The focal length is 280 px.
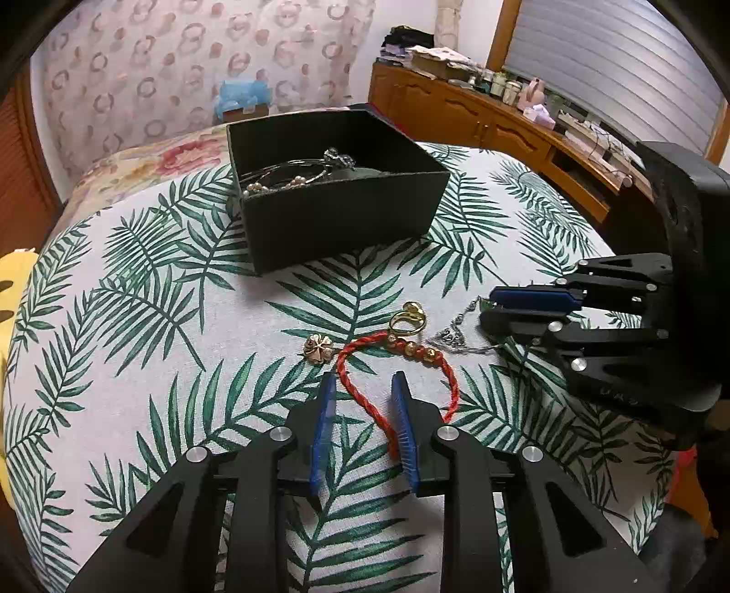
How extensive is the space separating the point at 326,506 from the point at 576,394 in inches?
4.71

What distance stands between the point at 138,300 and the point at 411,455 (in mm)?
180

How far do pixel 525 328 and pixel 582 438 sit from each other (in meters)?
0.092

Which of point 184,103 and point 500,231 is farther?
point 184,103

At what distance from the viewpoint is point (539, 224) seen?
25.1 centimetres

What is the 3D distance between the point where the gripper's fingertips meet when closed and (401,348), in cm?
3.0

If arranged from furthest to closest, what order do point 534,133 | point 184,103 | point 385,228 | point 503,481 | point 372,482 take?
point 184,103 → point 534,133 → point 385,228 → point 372,482 → point 503,481

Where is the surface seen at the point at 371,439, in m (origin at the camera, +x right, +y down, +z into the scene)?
(0.003, 0.059, 0.119)

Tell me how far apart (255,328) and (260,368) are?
0.024 metres

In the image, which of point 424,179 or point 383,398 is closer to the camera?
point 383,398

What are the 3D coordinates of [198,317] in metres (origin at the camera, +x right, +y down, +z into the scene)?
(-0.094, 0.004, 0.140)

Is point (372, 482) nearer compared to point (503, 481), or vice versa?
point (503, 481)

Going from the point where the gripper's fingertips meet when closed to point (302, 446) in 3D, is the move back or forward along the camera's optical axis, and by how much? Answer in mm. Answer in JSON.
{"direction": "back", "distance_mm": 54}

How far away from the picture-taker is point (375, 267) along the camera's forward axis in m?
0.177

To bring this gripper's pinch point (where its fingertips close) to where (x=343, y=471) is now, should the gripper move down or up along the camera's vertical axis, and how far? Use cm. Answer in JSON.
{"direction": "down", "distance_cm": 3.6}

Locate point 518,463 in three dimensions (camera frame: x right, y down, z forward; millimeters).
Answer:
(43, 42, 61)

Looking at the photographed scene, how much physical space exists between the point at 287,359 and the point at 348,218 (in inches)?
3.35

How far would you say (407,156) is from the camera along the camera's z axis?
0.187m

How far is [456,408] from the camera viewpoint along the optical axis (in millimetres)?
132

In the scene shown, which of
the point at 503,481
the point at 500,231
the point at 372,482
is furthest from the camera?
the point at 500,231

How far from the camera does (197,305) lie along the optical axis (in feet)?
0.471

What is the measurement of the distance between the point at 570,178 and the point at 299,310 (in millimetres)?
1285

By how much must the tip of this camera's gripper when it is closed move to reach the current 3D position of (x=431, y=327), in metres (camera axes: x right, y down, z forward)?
(0.039, -0.025, 0.027)

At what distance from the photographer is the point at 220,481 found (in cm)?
6.0

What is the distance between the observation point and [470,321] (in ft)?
0.539

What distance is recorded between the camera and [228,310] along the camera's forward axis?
5.73 inches

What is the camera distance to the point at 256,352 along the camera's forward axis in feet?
0.442
